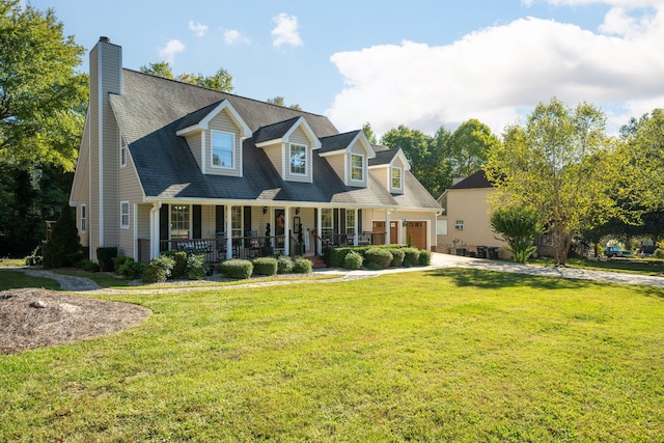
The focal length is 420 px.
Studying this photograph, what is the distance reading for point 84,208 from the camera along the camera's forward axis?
1989 centimetres

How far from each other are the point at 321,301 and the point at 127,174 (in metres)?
10.5

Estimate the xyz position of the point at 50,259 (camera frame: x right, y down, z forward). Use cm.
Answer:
(-1239, 169, 1844)

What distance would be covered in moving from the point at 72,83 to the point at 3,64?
10.3ft

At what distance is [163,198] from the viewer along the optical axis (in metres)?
14.4

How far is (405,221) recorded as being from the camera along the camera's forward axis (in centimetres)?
2625

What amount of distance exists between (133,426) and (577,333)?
7.44 metres

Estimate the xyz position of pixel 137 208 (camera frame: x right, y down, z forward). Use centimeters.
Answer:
(-729, -51, 1571)

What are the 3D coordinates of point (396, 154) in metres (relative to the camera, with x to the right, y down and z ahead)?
(3.97, -4.13, 25.69)

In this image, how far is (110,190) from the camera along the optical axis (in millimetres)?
17188

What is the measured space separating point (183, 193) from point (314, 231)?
24.7ft

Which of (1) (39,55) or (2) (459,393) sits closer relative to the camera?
(2) (459,393)

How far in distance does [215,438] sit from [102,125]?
1681 cm

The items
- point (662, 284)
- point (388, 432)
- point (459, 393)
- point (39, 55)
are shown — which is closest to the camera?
point (388, 432)

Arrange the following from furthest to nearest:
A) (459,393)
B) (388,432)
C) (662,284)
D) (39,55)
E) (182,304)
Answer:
(39,55) → (662,284) → (182,304) → (459,393) → (388,432)

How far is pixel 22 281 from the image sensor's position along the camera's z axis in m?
13.5

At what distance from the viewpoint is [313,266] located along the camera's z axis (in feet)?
61.7

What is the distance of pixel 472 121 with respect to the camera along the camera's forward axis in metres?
53.2

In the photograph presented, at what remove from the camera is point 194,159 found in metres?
17.1

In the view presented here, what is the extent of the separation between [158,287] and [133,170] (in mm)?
5653

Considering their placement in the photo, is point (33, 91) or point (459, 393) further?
point (33, 91)

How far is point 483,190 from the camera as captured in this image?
34375mm

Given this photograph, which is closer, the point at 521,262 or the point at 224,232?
the point at 224,232
